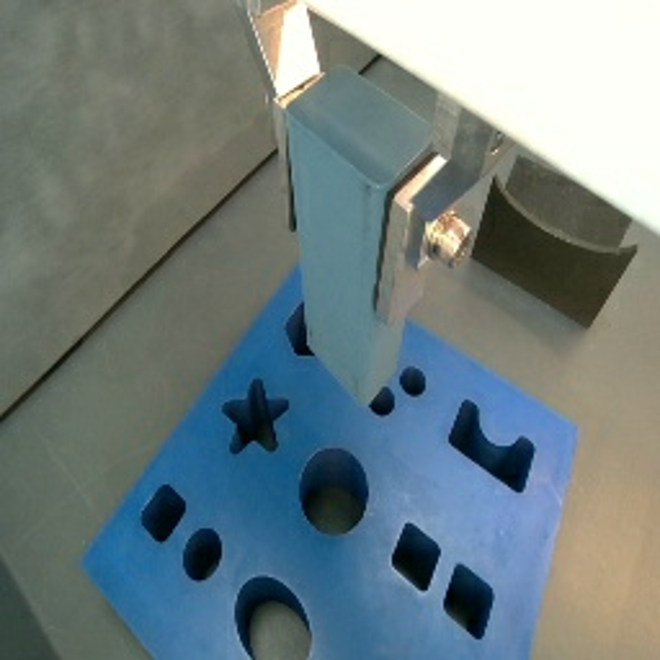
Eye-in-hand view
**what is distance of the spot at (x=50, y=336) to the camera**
Roughly 35.2 centimetres from the viewpoint.

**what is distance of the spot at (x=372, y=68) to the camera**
Roughly 60.3 centimetres from the viewpoint.

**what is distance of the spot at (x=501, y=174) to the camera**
Roughly 48.0 centimetres from the viewpoint.

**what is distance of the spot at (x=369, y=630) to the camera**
Roughly 21.6 centimetres from the viewpoint.

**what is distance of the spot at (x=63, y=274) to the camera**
Roughly 35.8 centimetres from the viewpoint.

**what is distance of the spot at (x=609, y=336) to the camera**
Roughly 36.8 centimetres from the viewpoint.

